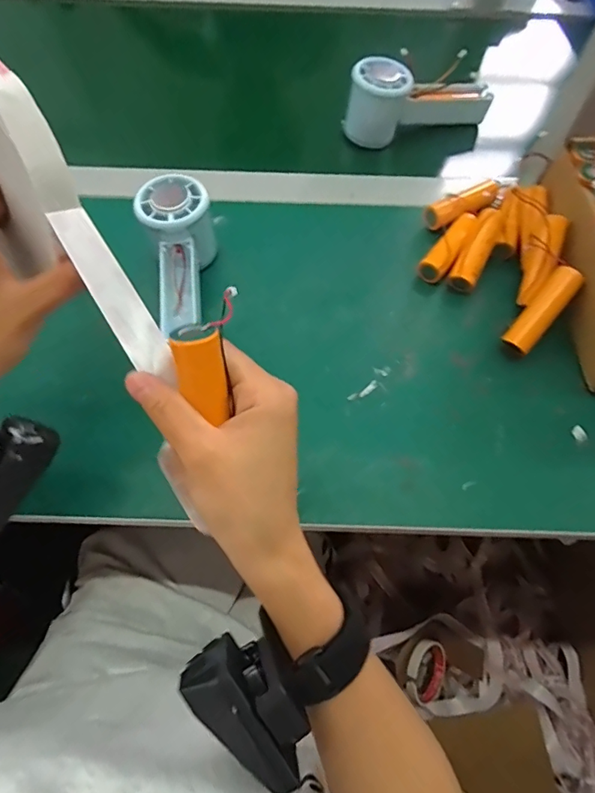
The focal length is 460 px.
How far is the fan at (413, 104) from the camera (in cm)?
46.8
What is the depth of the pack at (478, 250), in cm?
39.5
